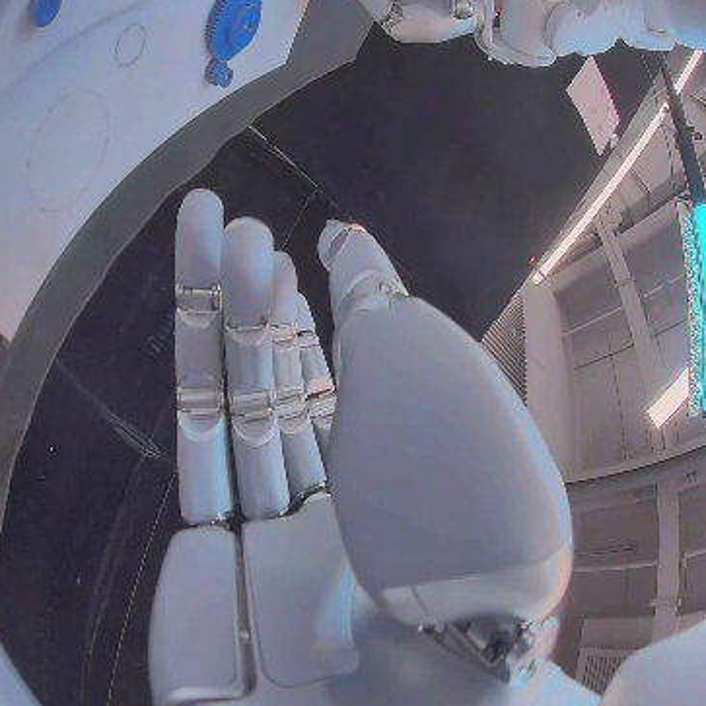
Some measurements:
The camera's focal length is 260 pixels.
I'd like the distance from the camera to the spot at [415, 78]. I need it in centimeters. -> It's 69.0 cm away.
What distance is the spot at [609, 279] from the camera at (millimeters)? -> It's roughly 1946 mm from the lens.
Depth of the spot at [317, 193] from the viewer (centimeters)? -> The spot at [317, 193] sits about 88.5 cm away.
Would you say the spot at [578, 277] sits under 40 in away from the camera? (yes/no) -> No.
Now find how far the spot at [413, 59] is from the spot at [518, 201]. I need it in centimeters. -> Estimated: 60.1 cm.
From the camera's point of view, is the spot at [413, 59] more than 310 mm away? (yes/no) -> Yes.
